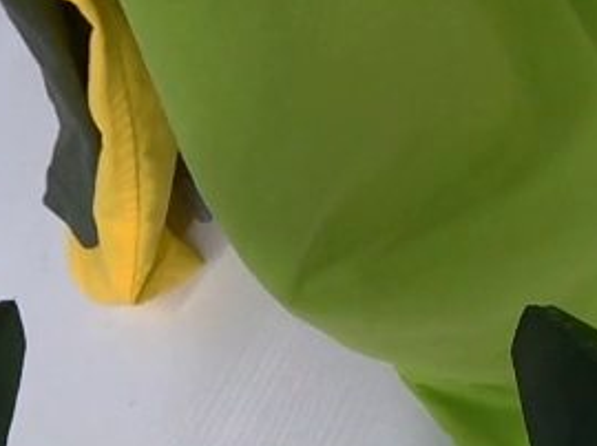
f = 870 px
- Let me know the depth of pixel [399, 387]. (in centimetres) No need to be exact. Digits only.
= 38
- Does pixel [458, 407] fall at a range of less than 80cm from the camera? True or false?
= true
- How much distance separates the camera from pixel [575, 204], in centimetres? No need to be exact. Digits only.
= 28
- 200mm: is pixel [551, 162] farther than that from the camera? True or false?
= true
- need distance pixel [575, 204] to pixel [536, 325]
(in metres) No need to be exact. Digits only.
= 0.14
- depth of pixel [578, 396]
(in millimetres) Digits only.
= 127
